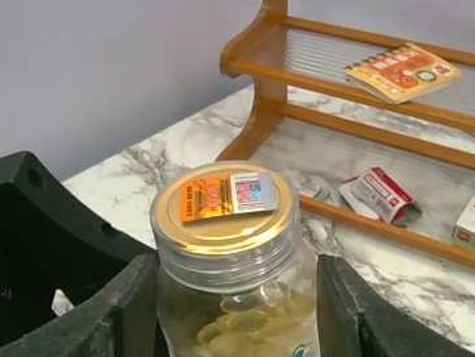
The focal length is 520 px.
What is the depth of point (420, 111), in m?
0.502
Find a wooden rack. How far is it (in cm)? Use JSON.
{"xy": [265, 52], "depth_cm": 61.4}
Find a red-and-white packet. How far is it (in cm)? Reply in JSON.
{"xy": [373, 192], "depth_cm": 60.2}
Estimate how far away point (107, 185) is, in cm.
68.5
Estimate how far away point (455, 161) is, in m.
0.669
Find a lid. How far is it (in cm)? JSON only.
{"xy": [229, 253], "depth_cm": 12.7}
